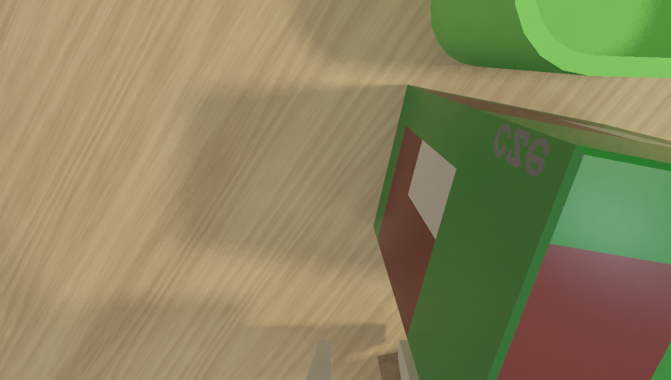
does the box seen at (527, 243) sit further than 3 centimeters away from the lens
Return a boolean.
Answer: True
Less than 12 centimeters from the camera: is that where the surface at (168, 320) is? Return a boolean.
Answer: False
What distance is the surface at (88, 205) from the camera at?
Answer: Its depth is about 14.8 centimeters.
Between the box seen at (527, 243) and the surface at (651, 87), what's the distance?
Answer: approx 12.9 centimeters
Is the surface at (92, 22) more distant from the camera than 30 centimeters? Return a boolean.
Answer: False
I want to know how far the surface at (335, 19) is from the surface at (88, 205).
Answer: ~10.9 centimeters
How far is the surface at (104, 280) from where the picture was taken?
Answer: Looks like 15.8 centimeters.
